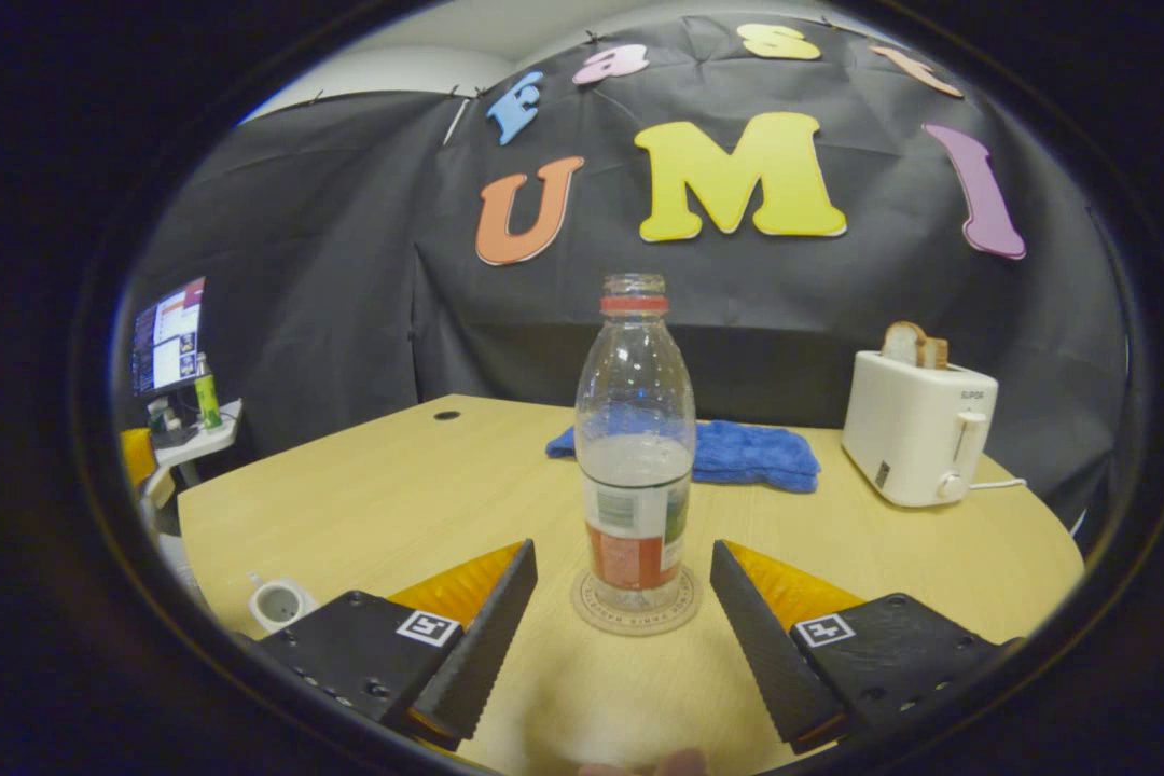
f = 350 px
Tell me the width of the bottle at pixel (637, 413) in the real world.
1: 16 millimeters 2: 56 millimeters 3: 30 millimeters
2
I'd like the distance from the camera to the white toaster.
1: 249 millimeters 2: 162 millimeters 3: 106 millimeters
1
